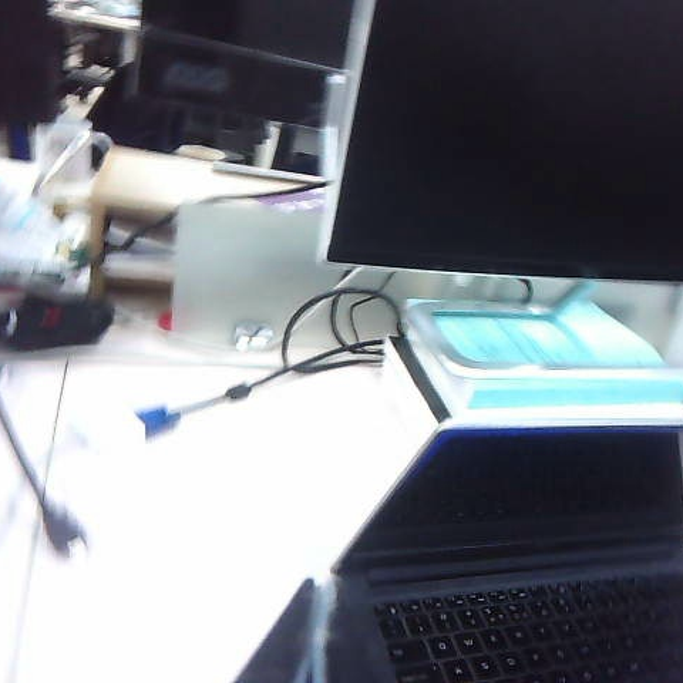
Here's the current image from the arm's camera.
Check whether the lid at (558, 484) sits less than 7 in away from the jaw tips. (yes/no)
no

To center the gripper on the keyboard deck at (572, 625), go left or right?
right

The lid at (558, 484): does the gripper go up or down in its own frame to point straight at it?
down

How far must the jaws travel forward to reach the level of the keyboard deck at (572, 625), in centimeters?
24 cm

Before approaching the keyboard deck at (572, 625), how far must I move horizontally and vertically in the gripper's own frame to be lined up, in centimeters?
right 14 cm; down 31 cm

